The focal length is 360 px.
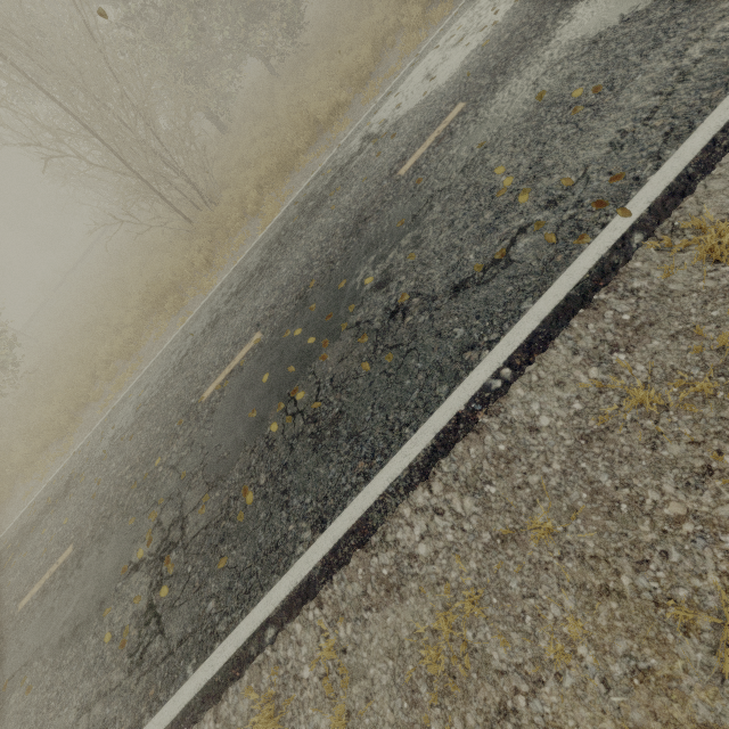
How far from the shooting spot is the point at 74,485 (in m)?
7.77

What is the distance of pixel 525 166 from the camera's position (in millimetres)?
4340

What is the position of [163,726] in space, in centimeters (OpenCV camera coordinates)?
(-199, 358, 360)

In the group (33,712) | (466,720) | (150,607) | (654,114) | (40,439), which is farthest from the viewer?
(40,439)

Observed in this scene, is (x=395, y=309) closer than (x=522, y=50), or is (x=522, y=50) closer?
(x=395, y=309)

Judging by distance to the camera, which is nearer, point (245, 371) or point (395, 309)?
point (395, 309)

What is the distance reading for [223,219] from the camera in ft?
36.0

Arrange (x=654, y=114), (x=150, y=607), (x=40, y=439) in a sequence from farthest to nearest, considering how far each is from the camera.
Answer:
(x=40, y=439), (x=150, y=607), (x=654, y=114)

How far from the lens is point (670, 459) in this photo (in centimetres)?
245

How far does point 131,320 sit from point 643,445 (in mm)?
12815

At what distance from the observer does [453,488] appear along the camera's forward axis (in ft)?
10.4

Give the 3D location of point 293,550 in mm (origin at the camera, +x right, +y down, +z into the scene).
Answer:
(-721, 1885, 3689)

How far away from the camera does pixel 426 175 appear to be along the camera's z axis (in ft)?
17.9

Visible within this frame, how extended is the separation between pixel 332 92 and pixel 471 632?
14.0 metres

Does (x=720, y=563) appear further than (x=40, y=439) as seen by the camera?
No

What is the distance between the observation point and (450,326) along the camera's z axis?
12.7 ft

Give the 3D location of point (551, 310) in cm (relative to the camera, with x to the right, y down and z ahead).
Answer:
(171, -49, 333)

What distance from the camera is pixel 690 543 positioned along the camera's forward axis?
2.20 meters

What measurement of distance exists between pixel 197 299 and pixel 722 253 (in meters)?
10.1

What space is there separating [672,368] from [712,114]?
2.56 m

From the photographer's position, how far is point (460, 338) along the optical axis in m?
3.73

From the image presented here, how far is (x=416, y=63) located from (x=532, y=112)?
5.11 m

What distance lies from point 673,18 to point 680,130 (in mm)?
1893
